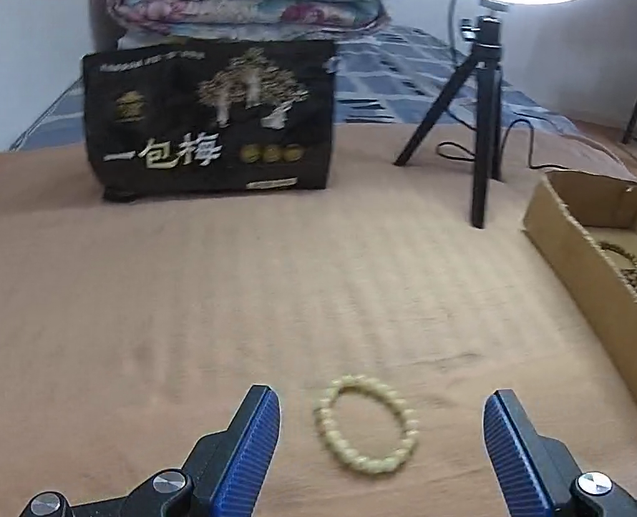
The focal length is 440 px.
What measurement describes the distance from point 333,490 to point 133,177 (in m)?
0.324

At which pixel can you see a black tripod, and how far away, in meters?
(480, 120), 0.387 meters

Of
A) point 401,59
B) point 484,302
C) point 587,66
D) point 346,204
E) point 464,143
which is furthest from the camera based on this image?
point 587,66

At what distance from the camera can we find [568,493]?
6.3 centimetres

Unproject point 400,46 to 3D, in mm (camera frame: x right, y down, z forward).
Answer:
(216, -610, 1141)

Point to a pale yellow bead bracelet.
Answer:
(367, 429)

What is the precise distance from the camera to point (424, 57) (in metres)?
1.067

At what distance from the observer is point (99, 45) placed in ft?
3.051

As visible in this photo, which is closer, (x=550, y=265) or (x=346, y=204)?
(x=550, y=265)

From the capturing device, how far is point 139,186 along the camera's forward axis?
1.297 feet

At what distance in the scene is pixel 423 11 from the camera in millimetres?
1479

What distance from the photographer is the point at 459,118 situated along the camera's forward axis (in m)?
0.671

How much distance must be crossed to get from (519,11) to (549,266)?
1668 mm

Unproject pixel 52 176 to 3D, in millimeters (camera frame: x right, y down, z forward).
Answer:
(-305, -95, 430)

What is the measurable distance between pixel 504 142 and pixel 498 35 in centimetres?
24.3

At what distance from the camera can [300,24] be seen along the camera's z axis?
1.012m

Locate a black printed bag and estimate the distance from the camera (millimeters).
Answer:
(212, 120), 380 millimeters

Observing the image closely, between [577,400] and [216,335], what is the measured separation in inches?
9.68

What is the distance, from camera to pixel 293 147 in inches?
15.63

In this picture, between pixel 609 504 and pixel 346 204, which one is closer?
pixel 609 504
